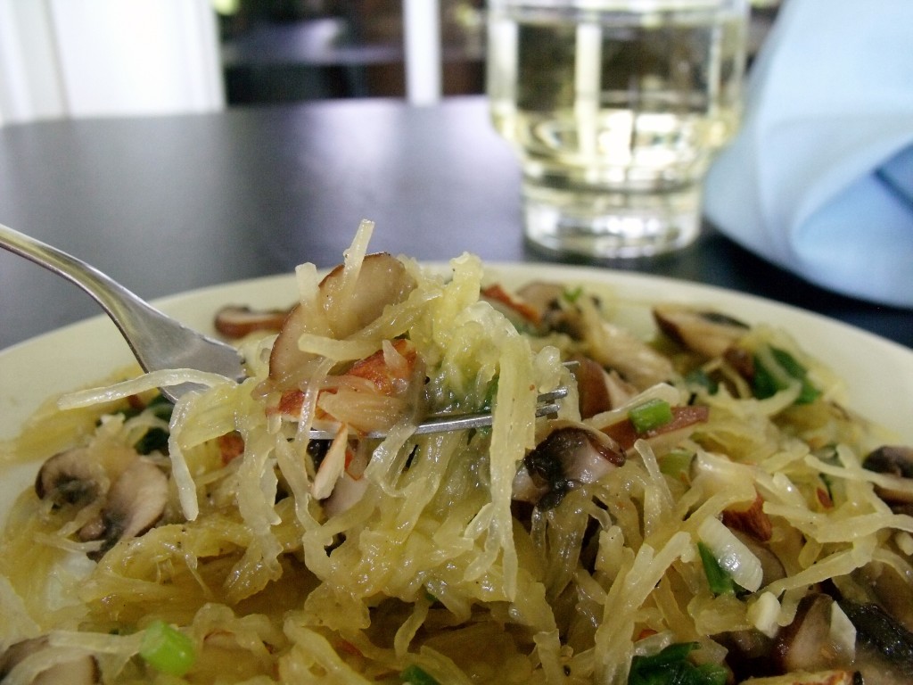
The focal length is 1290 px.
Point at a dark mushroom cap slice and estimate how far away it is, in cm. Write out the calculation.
Position in the image: (130, 504)
Opposite edges: (102, 553), (160, 469)
Size in the image = sqrt((160 - 102)^2 + (553 - 469)^2) = 102 px
Physical size ≈ 2.0 cm
Depth = focal length * physical size / size in the image = 1290 * 2.0 / 102 = 25.3 cm
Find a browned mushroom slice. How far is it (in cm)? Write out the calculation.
Position in the image: (339, 319)
Opposite edges: (269, 364), (403, 265)
Size in the image = sqrt((403 - 269)^2 + (364 - 265)^2) = 167 px
Physical size ≈ 3.0 cm
Depth = focal length * physical size / size in the image = 1290 * 3.0 / 167 = 23.2 cm
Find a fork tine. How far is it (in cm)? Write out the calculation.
Position in the image: (457, 419)
Opposite edges: (308, 435), (565, 395)
Size in the image = sqrt((565 - 308)^2 + (435 - 395)^2) = 260 px
Physical size ≈ 4.6 cm
Depth = focal length * physical size / size in the image = 1290 * 4.6 / 260 = 22.8 cm
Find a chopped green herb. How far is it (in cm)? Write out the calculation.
Position in the image: (772, 378)
Opposite edges: (754, 367), (820, 391)
Size in the image = sqrt((820 - 754)^2 + (391 - 367)^2) = 70 px
Physical size ≈ 1.6 cm
Depth = focal length * physical size / size in the image = 1290 * 1.6 / 70 = 29.5 cm
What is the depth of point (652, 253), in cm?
42.5
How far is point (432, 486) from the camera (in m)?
0.231
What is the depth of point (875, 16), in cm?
40.5
